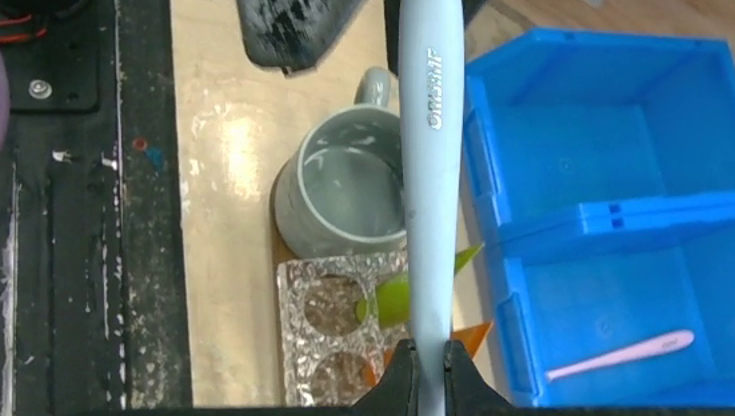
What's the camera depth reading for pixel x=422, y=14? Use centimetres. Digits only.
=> 12.7
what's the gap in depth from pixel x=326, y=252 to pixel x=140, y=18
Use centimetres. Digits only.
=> 12.1
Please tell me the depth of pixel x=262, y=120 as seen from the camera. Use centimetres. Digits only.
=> 47.6
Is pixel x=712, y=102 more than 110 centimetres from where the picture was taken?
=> no
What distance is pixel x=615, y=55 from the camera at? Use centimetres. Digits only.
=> 46.1
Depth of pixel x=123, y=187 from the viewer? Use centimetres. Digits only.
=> 44.8
